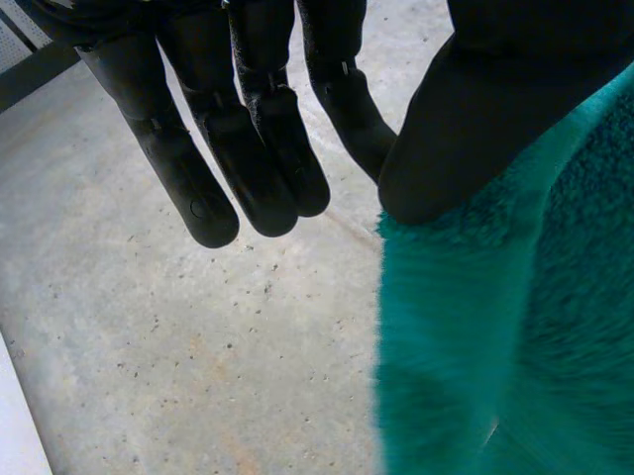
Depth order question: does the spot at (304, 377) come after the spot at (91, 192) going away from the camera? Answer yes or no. No.
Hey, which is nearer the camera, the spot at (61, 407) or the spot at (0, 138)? spot at (61, 407)
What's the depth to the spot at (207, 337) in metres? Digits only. 0.602
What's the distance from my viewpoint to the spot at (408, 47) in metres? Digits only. 0.842
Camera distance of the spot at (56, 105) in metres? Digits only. 1.054
